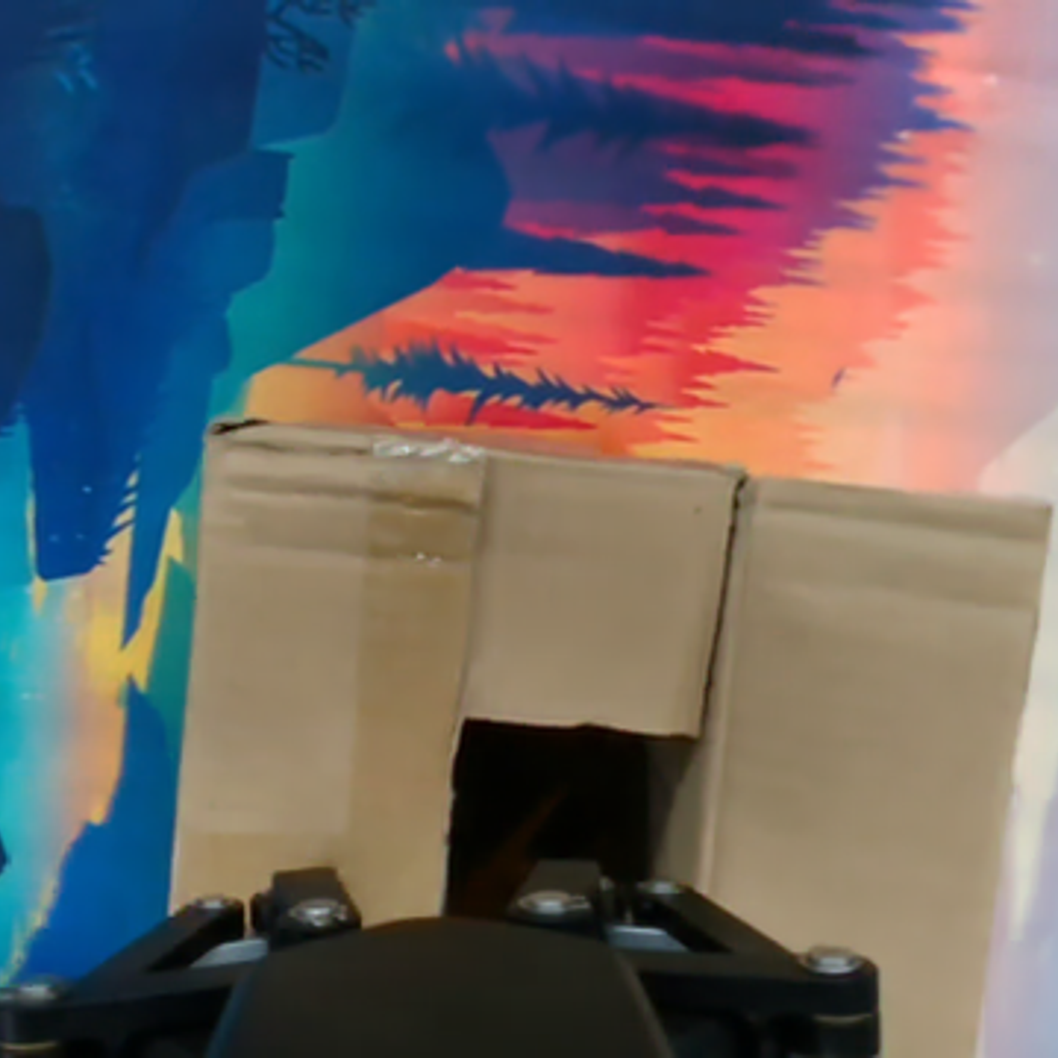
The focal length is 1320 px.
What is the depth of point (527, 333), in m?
0.401
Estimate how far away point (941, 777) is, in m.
0.233
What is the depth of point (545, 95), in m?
0.394
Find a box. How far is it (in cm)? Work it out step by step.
Pixel: (774, 621)
Edge pixels: (188, 688), (1008, 785)
Apparent span = sqrt((1008 - 188)**2 + (785 - 688)**2) = 826 px
Physical span ~ 14.4 cm
Distance from the camera = focal length * physical span / apparent span = 1320 * 14.4 / 826 = 23.0 cm
